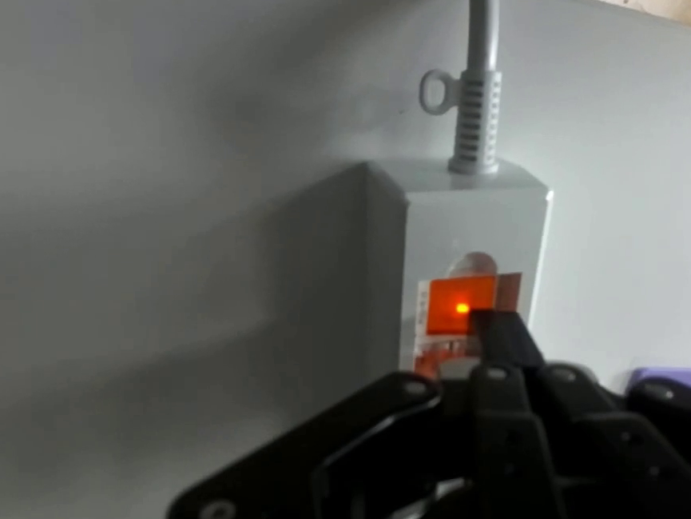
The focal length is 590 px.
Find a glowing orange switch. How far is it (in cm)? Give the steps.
Position in the image: (465, 293)
Endpoints: (428, 305), (494, 305)
Apparent size = 494 - 428 = 66 px
Actual size ~ 2.2 cm
Depth = focal length * actual size / apparent size = 590 * 2.2 / 66 = 19.7 cm
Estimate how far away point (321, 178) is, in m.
0.195
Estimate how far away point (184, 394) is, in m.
0.217
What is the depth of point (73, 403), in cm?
20.7
